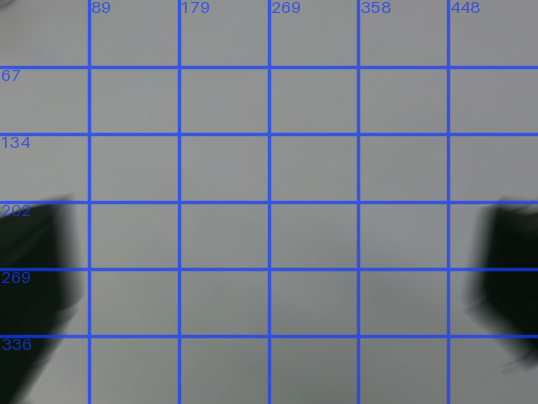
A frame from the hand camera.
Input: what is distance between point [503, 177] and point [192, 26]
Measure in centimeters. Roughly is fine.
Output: About 20 centimeters
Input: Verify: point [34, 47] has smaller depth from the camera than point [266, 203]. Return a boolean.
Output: False
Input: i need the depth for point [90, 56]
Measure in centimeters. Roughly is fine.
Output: About 28 centimeters
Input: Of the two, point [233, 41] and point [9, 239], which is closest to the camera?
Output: Point [9, 239]
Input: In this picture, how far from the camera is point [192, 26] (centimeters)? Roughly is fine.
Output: About 29 centimeters
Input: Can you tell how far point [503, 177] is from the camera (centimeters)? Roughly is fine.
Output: About 21 centimeters
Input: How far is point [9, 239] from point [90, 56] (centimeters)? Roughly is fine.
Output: About 24 centimeters
